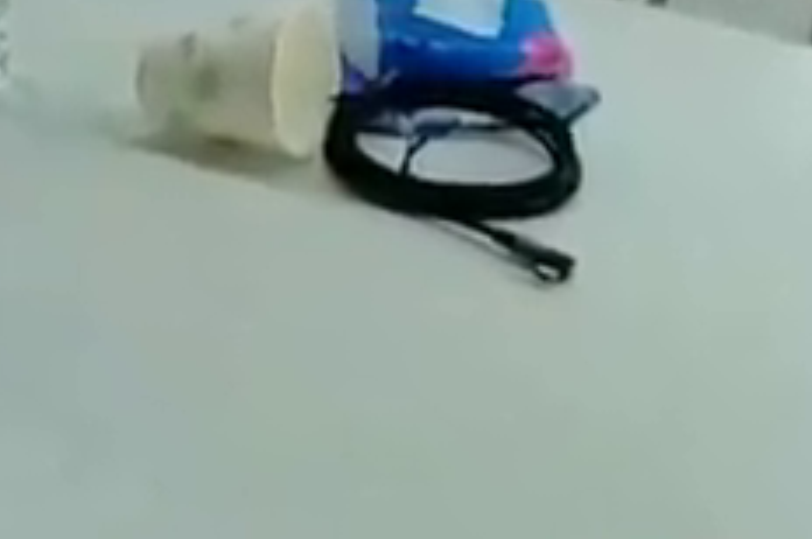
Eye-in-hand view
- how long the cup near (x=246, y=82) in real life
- 0.099 meters
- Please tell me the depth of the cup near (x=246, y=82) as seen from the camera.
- 0.324 meters
